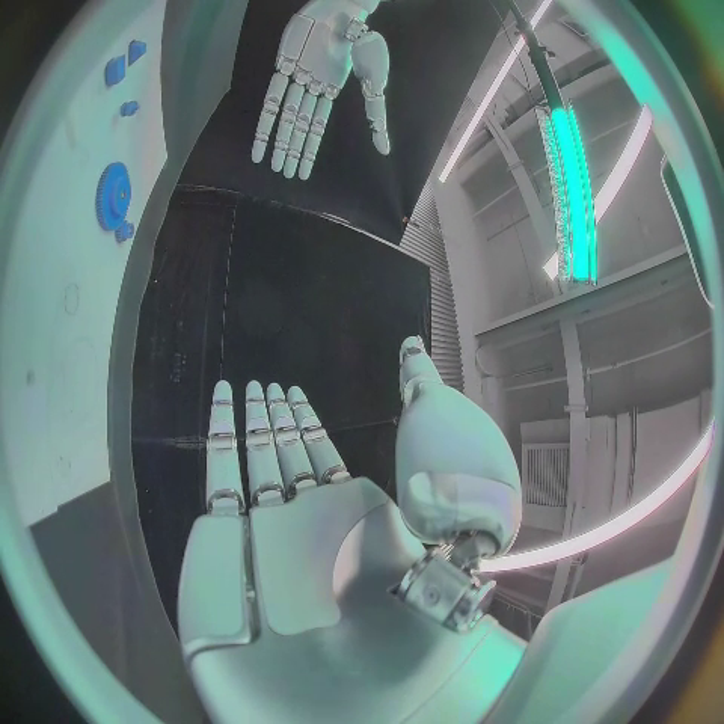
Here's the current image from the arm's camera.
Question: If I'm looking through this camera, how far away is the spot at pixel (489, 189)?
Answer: 6.2 feet

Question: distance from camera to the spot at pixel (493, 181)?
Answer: 5.9 feet

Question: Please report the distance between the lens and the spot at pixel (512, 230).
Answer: 5.7 feet

